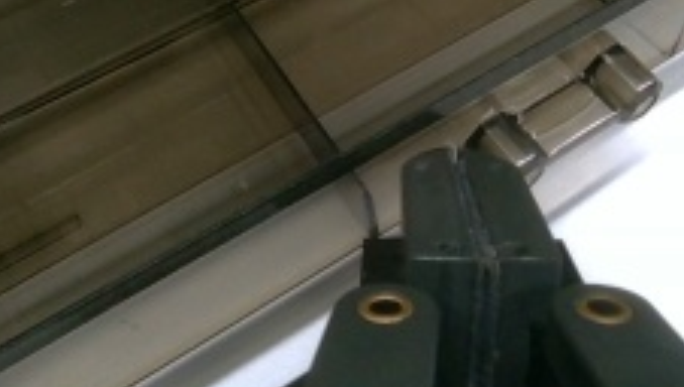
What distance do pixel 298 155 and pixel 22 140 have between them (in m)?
0.056

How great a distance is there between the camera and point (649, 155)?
0.125 m

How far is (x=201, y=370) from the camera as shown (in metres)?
0.103

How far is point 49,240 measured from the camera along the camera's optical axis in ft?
0.391

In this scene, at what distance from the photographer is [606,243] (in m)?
0.118

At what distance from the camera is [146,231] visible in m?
0.123

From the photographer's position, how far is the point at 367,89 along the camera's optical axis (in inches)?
5.39

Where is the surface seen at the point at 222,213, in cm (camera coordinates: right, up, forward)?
(-2.3, -0.4, 12.9)

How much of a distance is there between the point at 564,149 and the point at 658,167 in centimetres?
2.6

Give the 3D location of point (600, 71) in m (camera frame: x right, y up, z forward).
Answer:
(0.042, 0.020, 0.103)

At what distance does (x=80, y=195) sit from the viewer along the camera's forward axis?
0.125 meters

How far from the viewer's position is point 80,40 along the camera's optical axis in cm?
9.5

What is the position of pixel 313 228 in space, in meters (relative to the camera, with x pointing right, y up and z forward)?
(-0.004, -0.005, 0.098)

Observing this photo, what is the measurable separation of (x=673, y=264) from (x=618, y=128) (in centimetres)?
3.0

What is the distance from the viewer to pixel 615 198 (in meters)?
0.122
